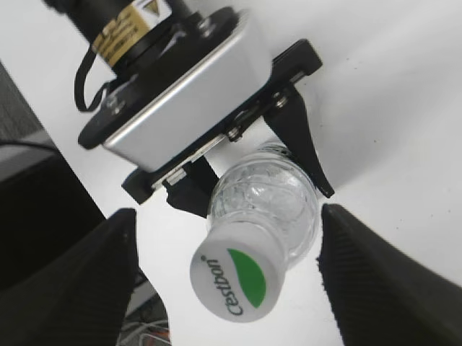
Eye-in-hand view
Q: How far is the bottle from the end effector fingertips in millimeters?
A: Distance is 28mm.
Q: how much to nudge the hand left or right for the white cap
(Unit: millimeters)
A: Roughly 3mm to the right for the white cap.
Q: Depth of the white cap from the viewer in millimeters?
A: Roughly 122mm from the viewpoint.
